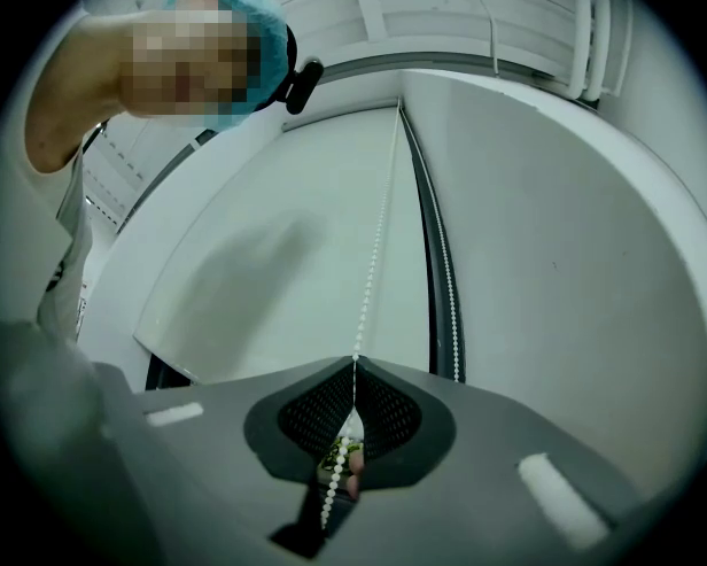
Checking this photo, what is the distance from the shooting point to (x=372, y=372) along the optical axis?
0.084 metres

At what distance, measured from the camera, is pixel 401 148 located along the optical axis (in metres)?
0.461

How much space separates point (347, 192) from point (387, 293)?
0.917 ft

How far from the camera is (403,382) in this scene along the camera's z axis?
70mm

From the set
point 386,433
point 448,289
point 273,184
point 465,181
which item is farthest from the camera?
point 273,184

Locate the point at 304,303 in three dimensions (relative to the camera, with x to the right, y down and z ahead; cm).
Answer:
(-8.3, 3.5, 29.0)

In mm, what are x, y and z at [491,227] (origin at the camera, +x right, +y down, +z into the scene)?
(129, -51, 131)

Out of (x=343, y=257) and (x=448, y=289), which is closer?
(x=448, y=289)

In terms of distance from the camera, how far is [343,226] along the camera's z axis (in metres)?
0.348

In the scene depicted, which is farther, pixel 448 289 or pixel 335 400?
pixel 448 289

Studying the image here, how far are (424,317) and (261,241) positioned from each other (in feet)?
1.258

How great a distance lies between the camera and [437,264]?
0.261 metres

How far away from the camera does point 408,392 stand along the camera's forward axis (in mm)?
63

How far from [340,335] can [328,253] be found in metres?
0.156

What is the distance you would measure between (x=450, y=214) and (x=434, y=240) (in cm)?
5.4

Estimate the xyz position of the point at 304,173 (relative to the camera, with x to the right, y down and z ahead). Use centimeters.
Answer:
(-15.7, -34.4, 48.5)

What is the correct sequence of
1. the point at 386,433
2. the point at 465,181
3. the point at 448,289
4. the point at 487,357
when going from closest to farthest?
the point at 386,433 → the point at 487,357 → the point at 465,181 → the point at 448,289

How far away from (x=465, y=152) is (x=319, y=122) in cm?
102.0

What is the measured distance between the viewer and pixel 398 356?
0.754 ft

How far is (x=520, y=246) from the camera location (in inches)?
3.61

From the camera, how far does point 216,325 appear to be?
309mm

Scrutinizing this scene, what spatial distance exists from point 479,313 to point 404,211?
0.835 feet

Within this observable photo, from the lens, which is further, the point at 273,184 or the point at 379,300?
the point at 273,184
